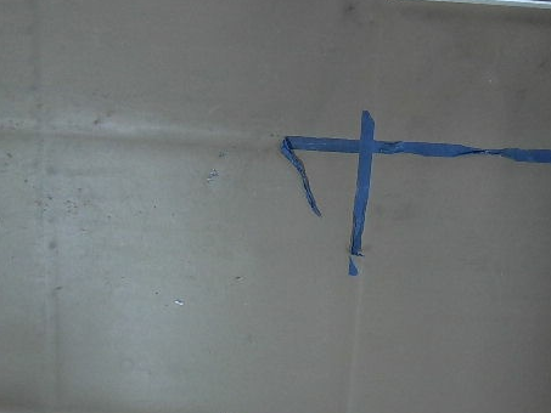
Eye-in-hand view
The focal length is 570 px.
- I want to know how far pixel (349, 339) is from the camera.
- 45.7 cm.
- What's the distance from my viewpoint to pixel (90, 96)?
- 44.0 cm.
- is pixel (468, 292) further away than 20 cm from cam
Return a boolean.
- True
- Tell me how far into the scene pixel (24, 9) sits, measured from the camera.
- 43.3 cm.
- What is the depth value of pixel (45, 134)?
- 44.6 cm.
